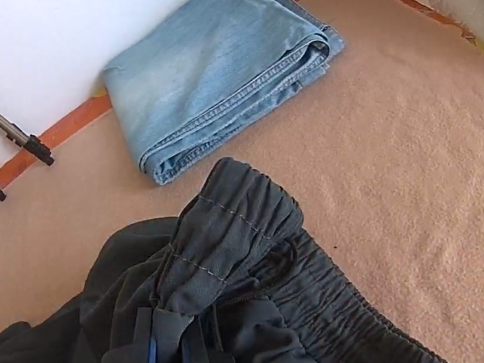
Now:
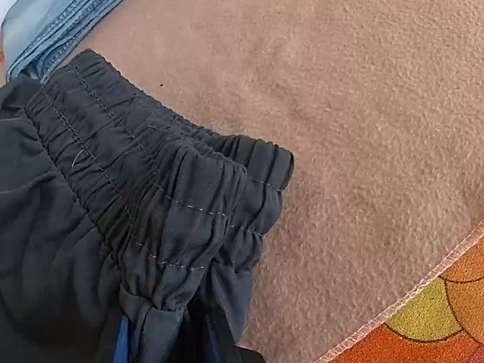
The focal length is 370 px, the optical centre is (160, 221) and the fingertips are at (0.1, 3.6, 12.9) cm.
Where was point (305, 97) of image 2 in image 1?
[454, 305]
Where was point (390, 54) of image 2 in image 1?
out of view
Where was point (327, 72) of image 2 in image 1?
[472, 286]
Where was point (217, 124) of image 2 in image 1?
[388, 309]
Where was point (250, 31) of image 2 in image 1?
[416, 221]
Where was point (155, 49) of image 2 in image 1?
[324, 200]
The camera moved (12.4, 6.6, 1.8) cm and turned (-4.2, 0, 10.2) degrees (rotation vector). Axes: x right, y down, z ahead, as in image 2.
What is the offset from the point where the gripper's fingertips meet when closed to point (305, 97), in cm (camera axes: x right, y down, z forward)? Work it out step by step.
Match in image 1: (454, 305)
Lens distortion: too large to triangulate
Depth by eye ≈ 15.9 cm
Right of the camera ≈ 6.8 cm
Down from the camera ≈ -5.9 cm
Offset = (right, down, depth) − fingertips = (6.8, -5.9, 15.9) − (0.1, 3.6, 12.9) = (6.7, -9.5, 3.0) cm
Would closing now pinch that exact spot? no
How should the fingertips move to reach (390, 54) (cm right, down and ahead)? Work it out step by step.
Match in image 1: out of view, so can't triangulate
Depth by eye ≈ 13.8 cm
Right of the camera ≈ 11.0 cm
Down from the camera ≈ -7.9 cm
Offset = (right, down, depth) − fingertips = (11.0, -7.9, 13.8) − (0.1, 3.6, 12.9) = (10.9, -11.5, 0.9) cm
Would closing now pinch that exact spot? no
